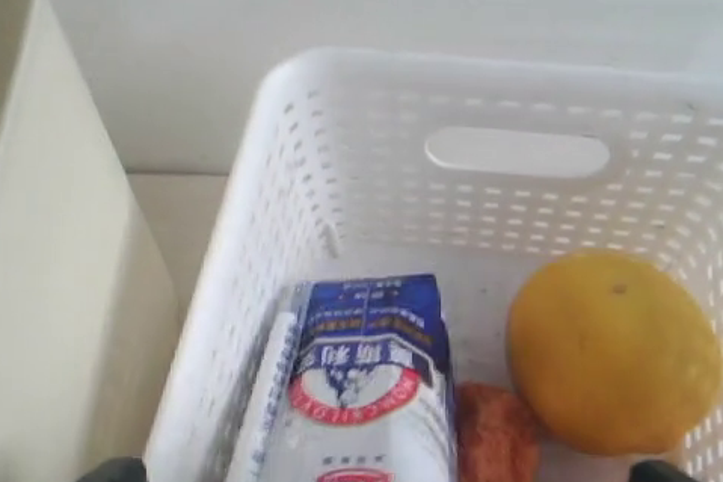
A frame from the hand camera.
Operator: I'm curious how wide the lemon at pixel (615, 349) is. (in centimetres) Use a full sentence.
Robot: Edge to edge, the lemon at pixel (615, 349) spans 5.3 centimetres.
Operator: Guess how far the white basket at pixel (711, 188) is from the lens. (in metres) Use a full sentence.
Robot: The estimated depth of the white basket at pixel (711, 188) from the camera is 0.216 metres.
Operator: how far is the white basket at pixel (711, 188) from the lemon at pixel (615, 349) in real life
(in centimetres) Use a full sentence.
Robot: The real-world distance between the lemon at pixel (615, 349) and the white basket at pixel (711, 188) is approximately 5.8 centimetres.
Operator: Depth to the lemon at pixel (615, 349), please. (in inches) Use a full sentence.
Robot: In camera coordinates, the lemon at pixel (615, 349) has a depth of 7.9 inches.
